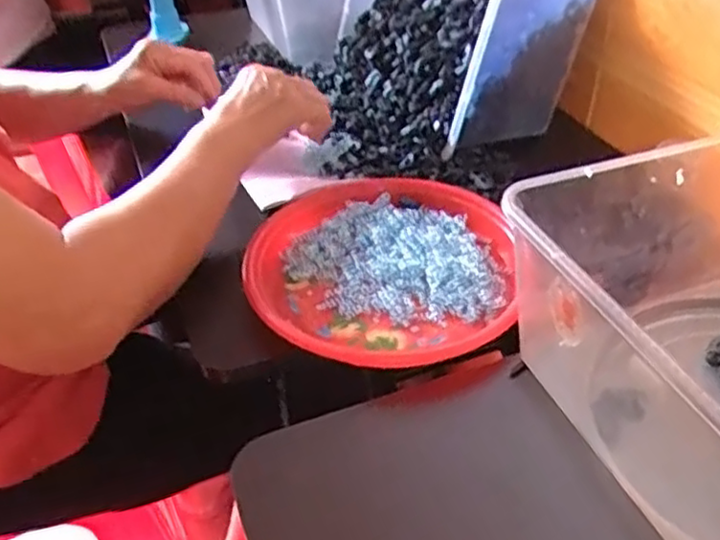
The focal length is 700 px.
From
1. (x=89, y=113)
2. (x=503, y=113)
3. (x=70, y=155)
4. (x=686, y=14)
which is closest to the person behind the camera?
(x=686, y=14)

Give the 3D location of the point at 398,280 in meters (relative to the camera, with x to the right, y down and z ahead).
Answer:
(0.033, 0.008, 0.588)

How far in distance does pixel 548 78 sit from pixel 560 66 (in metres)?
0.02

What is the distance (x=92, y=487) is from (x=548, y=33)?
0.66 meters

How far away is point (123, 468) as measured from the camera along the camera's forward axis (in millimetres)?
696

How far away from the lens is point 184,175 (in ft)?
1.92

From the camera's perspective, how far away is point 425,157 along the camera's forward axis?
72.7cm

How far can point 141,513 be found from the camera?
3.108 feet

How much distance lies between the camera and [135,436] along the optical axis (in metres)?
0.67

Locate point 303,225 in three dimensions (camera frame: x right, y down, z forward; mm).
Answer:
(-53, -42, 657)

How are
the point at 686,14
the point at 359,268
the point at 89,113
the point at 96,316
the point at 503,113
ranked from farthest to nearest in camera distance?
1. the point at 89,113
2. the point at 503,113
3. the point at 686,14
4. the point at 359,268
5. the point at 96,316

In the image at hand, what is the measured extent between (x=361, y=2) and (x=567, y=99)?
304 millimetres

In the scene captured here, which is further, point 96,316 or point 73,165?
point 73,165

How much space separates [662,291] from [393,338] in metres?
0.22

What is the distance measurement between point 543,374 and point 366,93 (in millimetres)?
456

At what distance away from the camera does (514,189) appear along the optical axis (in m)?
0.45

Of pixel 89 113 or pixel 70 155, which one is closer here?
pixel 89 113

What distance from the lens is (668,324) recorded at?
549 millimetres

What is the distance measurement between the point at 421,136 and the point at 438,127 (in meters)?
0.02

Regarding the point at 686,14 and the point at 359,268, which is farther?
the point at 686,14

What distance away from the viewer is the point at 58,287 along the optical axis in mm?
488

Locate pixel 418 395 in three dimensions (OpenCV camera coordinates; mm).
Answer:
(44, 93, 512)

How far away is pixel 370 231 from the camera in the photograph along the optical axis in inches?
25.09
